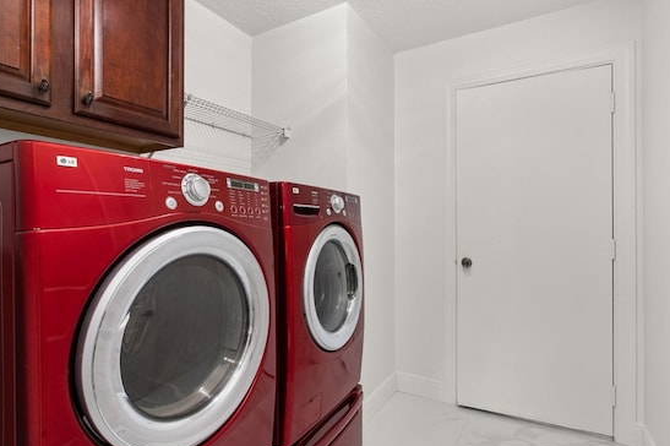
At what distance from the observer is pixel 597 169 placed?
2.07m

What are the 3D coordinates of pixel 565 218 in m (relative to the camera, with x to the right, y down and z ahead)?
(1.31, -0.02, 2.14)

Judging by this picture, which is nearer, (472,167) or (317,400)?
(317,400)

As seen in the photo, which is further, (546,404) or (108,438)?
(546,404)

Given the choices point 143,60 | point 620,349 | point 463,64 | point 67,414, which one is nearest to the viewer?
point 67,414

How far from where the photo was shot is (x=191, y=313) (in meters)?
1.02

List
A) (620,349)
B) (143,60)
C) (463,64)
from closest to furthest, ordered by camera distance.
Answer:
(143,60) → (620,349) → (463,64)

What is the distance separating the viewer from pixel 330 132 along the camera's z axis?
7.02 feet

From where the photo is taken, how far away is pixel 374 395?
7.59 feet

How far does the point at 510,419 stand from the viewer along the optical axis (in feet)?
7.34

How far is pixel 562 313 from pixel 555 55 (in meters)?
1.49

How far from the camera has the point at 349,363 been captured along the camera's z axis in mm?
1676

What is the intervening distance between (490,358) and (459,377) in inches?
9.5

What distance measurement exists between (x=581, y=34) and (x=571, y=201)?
938 millimetres

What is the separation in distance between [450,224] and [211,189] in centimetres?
180

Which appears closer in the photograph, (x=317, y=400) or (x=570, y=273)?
(x=317, y=400)

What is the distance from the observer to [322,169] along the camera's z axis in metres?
2.16

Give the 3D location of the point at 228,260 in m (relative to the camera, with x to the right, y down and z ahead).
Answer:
(-0.29, 0.10, 1.03)

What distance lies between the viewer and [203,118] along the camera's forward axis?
2.11 meters

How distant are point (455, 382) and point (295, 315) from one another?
62.3 inches

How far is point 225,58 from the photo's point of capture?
227 cm

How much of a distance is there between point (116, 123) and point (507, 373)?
2413 mm

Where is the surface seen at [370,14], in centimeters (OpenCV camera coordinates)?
(21, -122, 222)
